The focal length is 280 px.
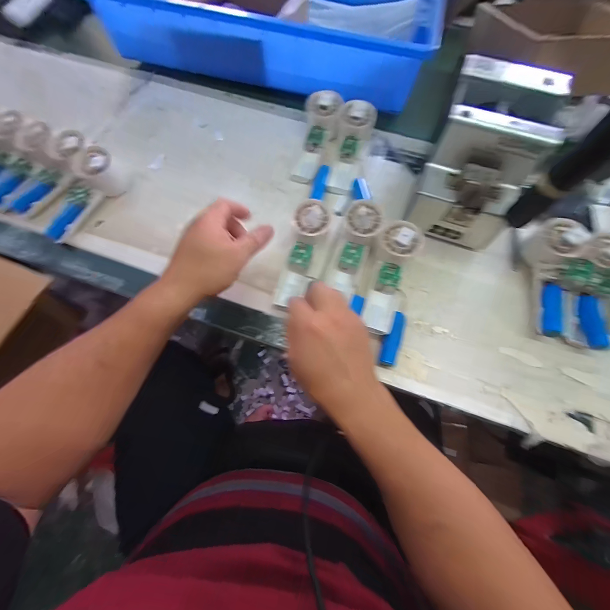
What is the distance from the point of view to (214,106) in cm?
53.1

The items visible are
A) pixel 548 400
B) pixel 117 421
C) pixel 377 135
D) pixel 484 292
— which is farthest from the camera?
pixel 377 135

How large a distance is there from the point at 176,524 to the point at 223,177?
486mm

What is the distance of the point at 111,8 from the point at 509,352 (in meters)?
0.817

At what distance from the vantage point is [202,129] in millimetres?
506

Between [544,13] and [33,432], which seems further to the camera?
[544,13]

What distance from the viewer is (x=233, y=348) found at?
3.527 ft

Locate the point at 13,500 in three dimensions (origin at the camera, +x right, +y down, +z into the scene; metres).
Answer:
(-0.245, 0.164, 0.234)

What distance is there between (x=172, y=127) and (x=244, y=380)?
0.829m

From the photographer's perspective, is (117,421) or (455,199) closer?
(117,421)

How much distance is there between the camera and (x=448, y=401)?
0.354 meters

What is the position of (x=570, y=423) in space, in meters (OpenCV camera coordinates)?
(0.324, 0.144, 0.339)

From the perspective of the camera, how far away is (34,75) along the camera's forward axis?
57.5 cm

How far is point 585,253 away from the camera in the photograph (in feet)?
1.221

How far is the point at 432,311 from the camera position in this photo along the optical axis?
0.397 metres

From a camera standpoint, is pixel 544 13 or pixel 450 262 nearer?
pixel 450 262

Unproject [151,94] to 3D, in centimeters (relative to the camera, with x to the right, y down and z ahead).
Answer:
(-28.2, -38.7, 51.2)

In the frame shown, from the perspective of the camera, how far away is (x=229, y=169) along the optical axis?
484mm

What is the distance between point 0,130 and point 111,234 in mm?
235

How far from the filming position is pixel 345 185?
0.456m

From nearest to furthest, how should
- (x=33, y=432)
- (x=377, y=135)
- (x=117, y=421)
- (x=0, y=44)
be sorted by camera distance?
(x=33, y=432) < (x=117, y=421) < (x=377, y=135) < (x=0, y=44)

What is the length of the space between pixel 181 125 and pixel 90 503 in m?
1.145

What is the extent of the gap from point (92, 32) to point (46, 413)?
91.7cm
